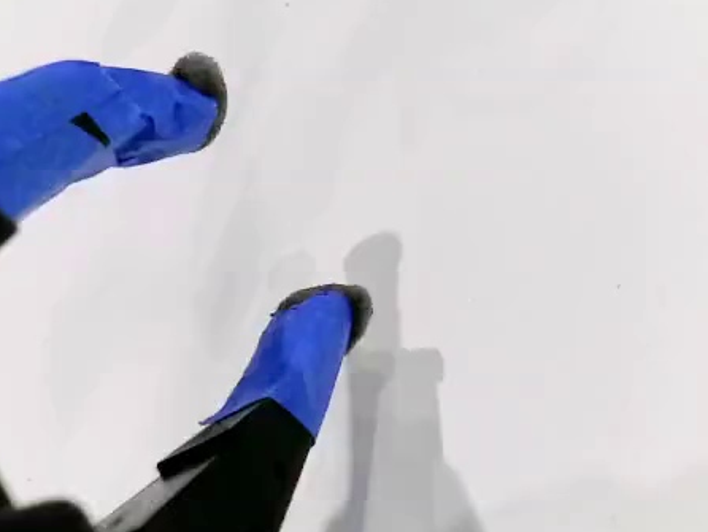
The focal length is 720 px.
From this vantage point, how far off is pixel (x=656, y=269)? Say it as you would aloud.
one hundred twenty-three millimetres
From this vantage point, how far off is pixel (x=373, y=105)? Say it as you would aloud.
one hundred ninety-one millimetres
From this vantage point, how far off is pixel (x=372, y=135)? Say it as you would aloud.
one hundred ninety millimetres
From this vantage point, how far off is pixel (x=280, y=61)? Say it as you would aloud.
two hundred twenty-nine millimetres
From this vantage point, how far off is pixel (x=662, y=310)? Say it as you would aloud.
one hundred twenty-one millimetres
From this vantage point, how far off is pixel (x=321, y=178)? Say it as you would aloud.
two hundred two millimetres
